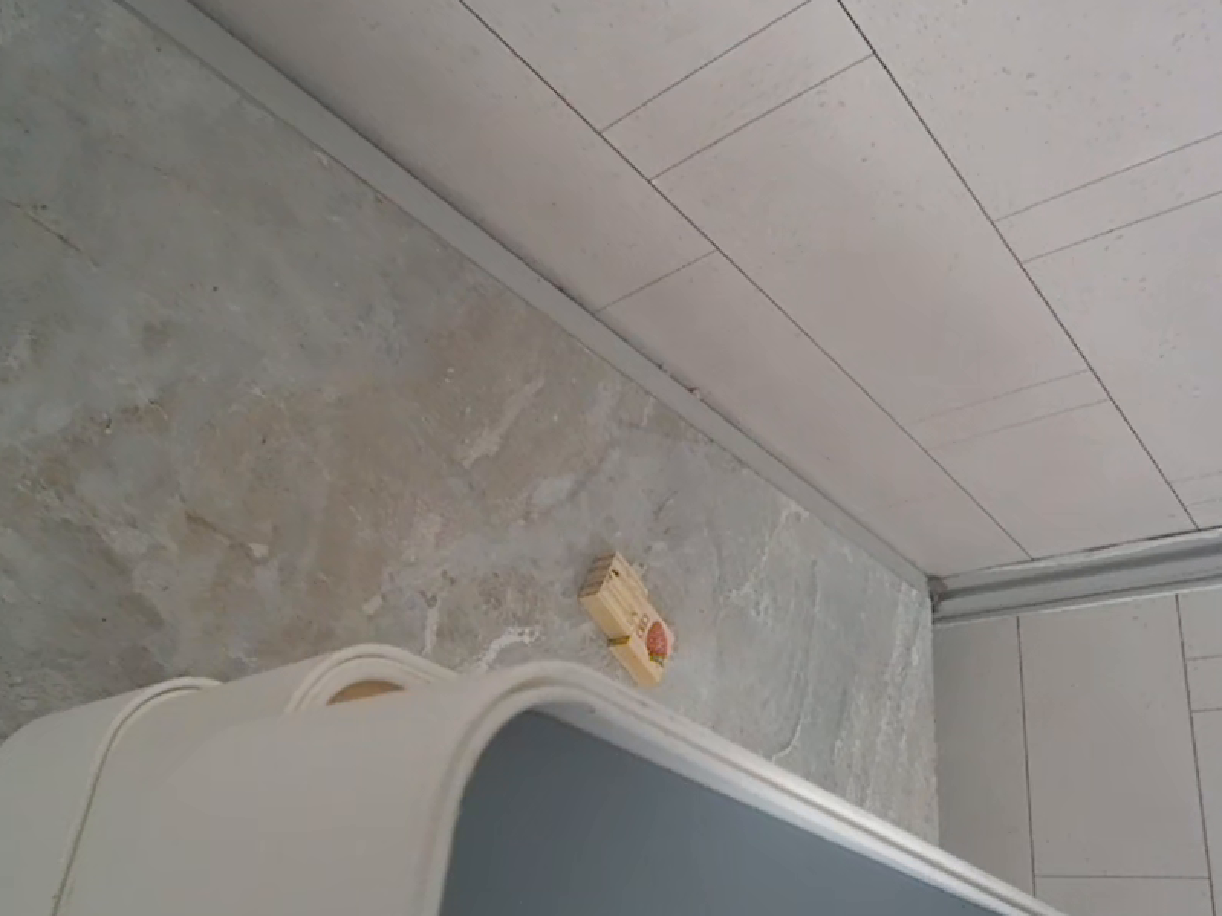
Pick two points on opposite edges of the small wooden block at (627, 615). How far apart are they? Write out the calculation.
Actual size ≈ 6.8 cm
Opposite edges: (596, 565), (665, 675)
Apparent size = √((665 − 596)² + (675 − 565)²) = 130 px
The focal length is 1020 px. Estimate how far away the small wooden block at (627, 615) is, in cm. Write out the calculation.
Distance from the camera = focal length × actual size ÷ apparent size = 1020 × 6.8 ÷ 130 = 53.4 cm
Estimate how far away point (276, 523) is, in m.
0.388
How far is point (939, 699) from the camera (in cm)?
86.9
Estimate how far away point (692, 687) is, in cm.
56.9
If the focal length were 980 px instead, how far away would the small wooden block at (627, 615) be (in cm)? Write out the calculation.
Distance from the camera = focal length × actual size ÷ apparent size = 980 × 6.8 ÷ 130 = 51.3 cm
